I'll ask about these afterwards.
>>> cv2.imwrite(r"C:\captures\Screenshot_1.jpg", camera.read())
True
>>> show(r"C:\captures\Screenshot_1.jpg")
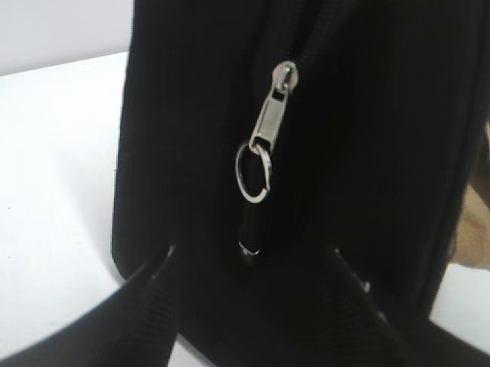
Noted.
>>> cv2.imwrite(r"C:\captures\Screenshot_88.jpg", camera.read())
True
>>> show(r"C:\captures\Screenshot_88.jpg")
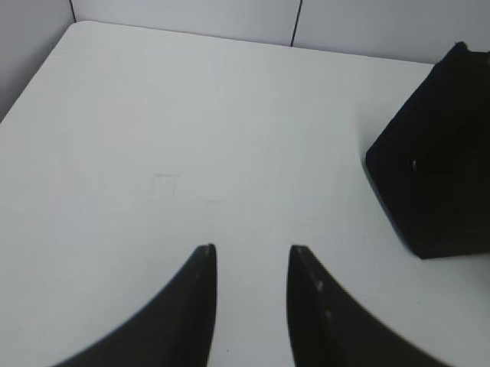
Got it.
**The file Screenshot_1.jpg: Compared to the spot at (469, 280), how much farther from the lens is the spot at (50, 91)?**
approx. 12.7 centimetres

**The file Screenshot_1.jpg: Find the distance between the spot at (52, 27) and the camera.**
approx. 37.8 centimetres

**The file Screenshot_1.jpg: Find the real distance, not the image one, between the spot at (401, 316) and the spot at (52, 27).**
approx. 41.4 centimetres

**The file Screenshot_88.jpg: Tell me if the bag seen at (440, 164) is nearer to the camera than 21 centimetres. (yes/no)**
no

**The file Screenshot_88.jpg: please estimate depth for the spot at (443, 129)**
approx. 34.7 centimetres

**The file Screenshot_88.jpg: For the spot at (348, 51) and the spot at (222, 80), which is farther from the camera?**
the spot at (348, 51)

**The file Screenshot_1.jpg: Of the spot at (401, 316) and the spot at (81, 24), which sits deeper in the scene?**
the spot at (81, 24)

